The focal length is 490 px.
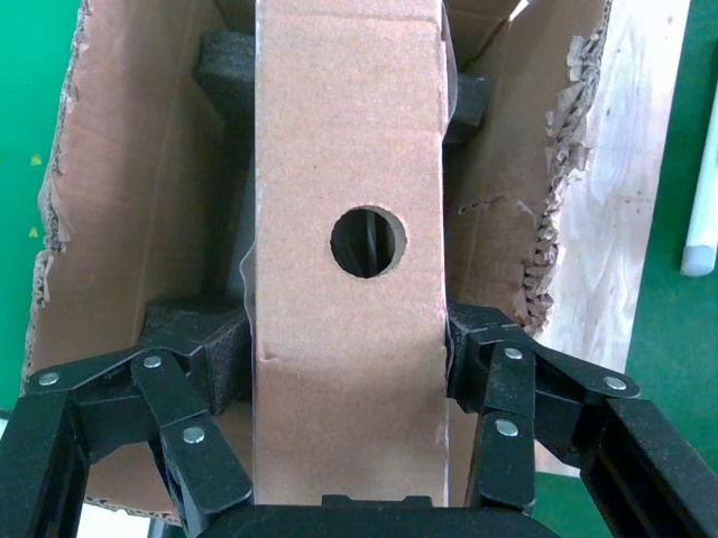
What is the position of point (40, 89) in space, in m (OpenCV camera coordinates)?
(-0.344, -0.195, 0.503)

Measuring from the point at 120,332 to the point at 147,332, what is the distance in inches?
1.55

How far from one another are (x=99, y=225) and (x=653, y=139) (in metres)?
1.133

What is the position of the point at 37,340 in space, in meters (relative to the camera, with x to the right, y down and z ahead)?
(-0.202, 0.045, 0.292)

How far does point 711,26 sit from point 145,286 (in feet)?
4.302

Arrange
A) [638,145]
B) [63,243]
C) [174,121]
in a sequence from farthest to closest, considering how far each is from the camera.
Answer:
[638,145], [174,121], [63,243]

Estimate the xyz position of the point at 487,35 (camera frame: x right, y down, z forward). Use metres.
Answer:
(0.134, -0.245, 0.524)

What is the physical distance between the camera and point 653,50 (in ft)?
3.514

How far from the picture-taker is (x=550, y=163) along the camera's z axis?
1.048 feet

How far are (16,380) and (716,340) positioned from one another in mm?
1411

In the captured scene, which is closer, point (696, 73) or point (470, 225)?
point (470, 225)

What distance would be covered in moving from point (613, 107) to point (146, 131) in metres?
1.016

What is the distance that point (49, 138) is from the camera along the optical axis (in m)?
0.505

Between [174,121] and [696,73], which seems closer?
[174,121]

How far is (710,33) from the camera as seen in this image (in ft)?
3.709

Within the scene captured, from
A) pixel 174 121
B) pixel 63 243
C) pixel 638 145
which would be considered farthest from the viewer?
pixel 638 145

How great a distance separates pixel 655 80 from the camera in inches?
42.42

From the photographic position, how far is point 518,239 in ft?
1.132

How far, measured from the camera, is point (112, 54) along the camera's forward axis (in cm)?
31.4

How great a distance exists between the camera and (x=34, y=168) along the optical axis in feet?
1.664

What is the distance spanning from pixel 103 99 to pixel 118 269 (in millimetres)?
133

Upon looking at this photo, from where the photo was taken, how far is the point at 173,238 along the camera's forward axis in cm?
47.5
